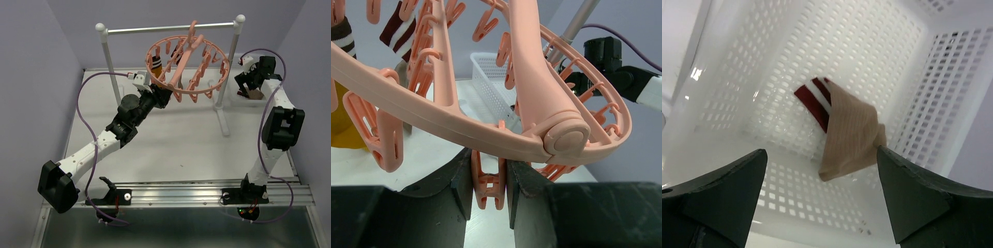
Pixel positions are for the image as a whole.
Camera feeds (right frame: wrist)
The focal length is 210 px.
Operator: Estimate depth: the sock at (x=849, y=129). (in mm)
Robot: 269 mm
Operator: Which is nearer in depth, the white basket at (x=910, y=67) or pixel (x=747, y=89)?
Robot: pixel (x=747, y=89)
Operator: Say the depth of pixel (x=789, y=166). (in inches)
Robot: 10.0 in
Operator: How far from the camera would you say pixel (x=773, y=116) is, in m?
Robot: 0.257 m
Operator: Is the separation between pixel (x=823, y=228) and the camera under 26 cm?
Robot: yep
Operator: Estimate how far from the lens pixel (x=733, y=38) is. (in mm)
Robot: 155 mm
